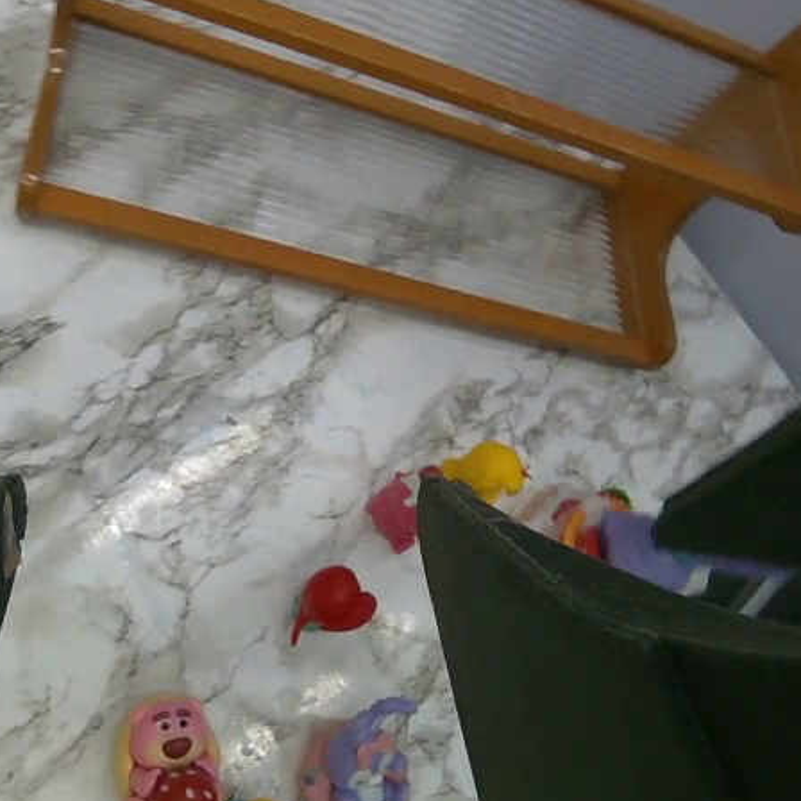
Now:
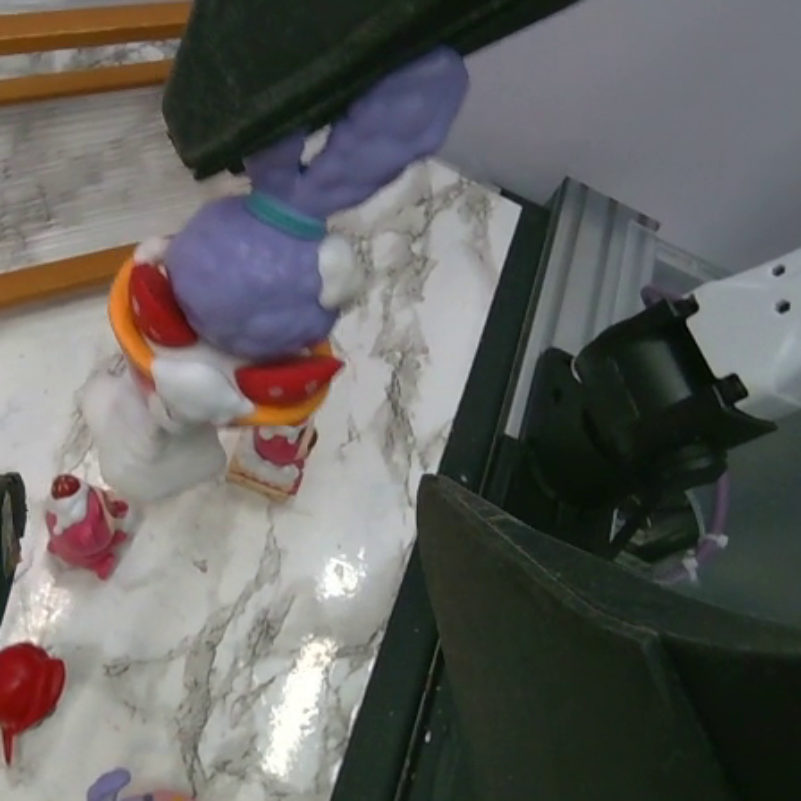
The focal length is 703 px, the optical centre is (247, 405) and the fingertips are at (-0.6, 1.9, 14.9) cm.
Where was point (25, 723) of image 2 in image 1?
[336, 627]
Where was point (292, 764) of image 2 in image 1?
[468, 772]
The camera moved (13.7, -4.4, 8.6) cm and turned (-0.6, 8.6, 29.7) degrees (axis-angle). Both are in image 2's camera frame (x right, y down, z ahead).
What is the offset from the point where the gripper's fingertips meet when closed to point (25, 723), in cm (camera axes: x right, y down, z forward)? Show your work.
In image 1: (336, 627)
Lens distortion: small
Corrected for the turn = (336, 627) rotated by (0.6, -8.6, -29.7) degrees = (329, 570)
Disparity in x = 329 - 25 = 304 px
Pixels from centre = 329 - 247 = 82 px
Depth = (focal length * move right - pixels from centre * move ahead) / disparity = (703 * 13.7 - 82 * 8.6) / 304 = (9631.1 - 705.2) / 304 = 8925.9 / 304 = 29.4 cm
Right of the camera ≈ -9.4 cm
Down from the camera ≈ 13.4 cm
From the fingertips = (right, down, depth) - fingertips = (-9.4, 13.4, 29.4) - (-0.6, 1.9, 14.9) = (-8.8, 11.5, 14.5) cm
Would the fingertips close on that exact spot? no
